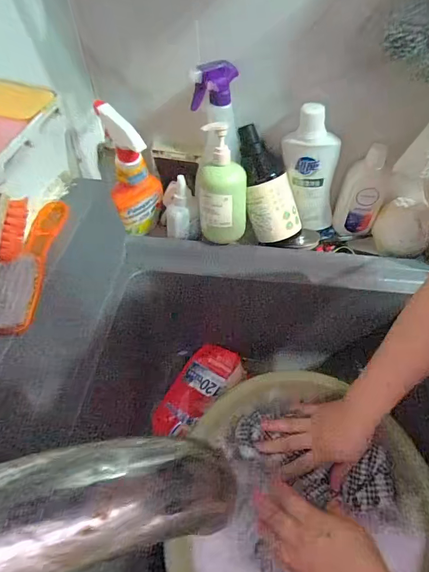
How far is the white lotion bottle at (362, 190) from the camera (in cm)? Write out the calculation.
Endpoints: (379, 143), (348, 238)
Actual size ≈ 18.0 cm
Size in the image = √((379 − 348)² + (238 − 143)²) = 100 px
Focal length ≈ 350 px
Depth = focal length × actual size / size in the image = 350 × 18.0 / 100 = 63.0 cm
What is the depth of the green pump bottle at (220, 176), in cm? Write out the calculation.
Endpoints: (220, 122), (221, 245)
Actual size ≈ 19.8 cm
Size in the image = √((221 − 220)² + (245 − 122)²) = 123 px
Depth = focal length × actual size / size in the image = 350 × 19.8 / 123 = 56.3 cm
